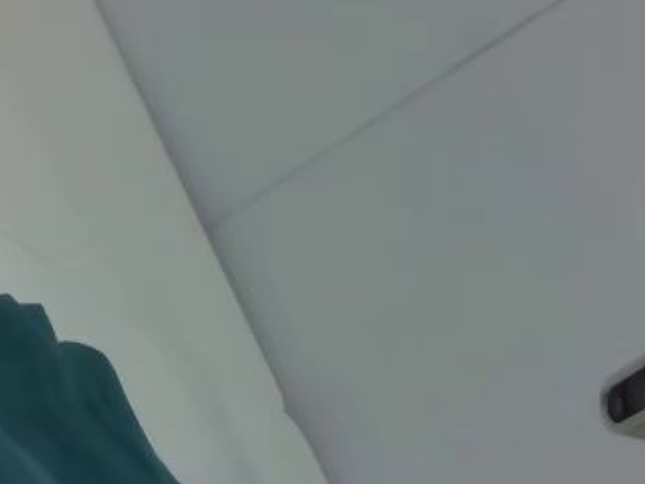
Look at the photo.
Along the viewing direction, how far away is point (349, 115)? Round it.

102 cm

What is the distance between the camera and point (189, 113)? Round it.

107 cm

What distance is point (390, 223) from the camera at? Round it.

97 cm

I'd like to know the distance between point (254, 262) and point (349, 115). Round it.

15 cm

What distance is there between point (390, 223) and point (586, 451)? Round it.

23 cm

How far is point (254, 262) from where the picture was taken? Round it.

100 cm

Measure point (520, 374) to point (606, 85), straight line. Round it.

23 cm

In this picture, how far from the camera is point (520, 374)? Round it.

90 cm

